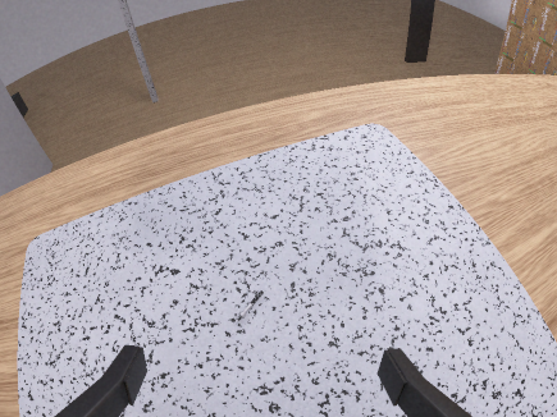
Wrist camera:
What would it take, sideways and vertically, for the arm to point at pixel (304, 411)?
A) right by 0.9 inches, down by 1.9 inches B) right by 0.9 inches, up by 1.9 inches C) left by 0.9 inches, up by 1.9 inches D) left by 0.9 inches, down by 1.9 inches
A) right by 0.9 inches, down by 1.9 inches
How close are the fingertips to the bolt, distance-wise?
A) 8.3 inches B) 2.8 inches C) 4.8 inches
B) 2.8 inches
how do i move the hand so it points straight at pixel (313, 287), left/right and up/down
A) right by 1.4 inches, up by 0.0 inches B) left by 1.4 inches, up by 0.0 inches
A) right by 1.4 inches, up by 0.0 inches
What's the along-axis gap between the gripper tips and pixel (313, 287)?
A) 6.3 inches B) 3.1 inches C) 1.5 inches
B) 3.1 inches
Camera distance of pixel (304, 411)?
A) 2.9 inches B) 5.9 inches
B) 5.9 inches
